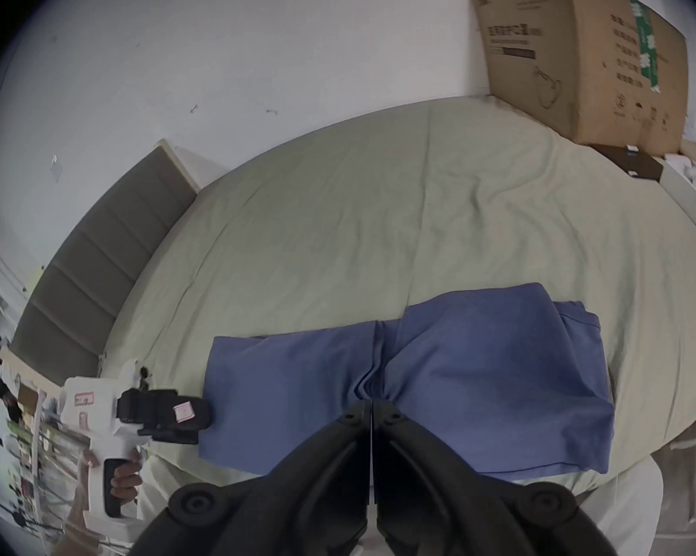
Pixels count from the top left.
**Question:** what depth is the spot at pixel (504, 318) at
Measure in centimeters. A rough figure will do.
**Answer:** 19 cm

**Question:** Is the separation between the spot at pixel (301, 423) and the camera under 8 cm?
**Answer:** nope

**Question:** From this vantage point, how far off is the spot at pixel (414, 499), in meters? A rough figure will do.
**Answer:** 0.05 m

